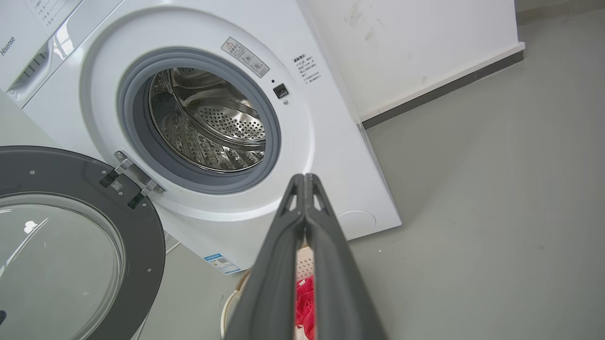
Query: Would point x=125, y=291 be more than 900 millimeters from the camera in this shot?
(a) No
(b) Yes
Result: a
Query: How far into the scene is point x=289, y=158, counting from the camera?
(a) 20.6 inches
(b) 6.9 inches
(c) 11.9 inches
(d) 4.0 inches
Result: a
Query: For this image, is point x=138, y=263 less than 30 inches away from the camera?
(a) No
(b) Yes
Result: b
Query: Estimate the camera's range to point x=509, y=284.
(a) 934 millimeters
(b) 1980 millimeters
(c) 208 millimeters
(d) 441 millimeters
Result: d
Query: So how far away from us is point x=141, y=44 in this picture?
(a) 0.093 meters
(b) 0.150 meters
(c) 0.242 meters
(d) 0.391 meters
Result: d
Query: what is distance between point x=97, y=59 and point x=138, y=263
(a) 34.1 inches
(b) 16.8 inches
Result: b
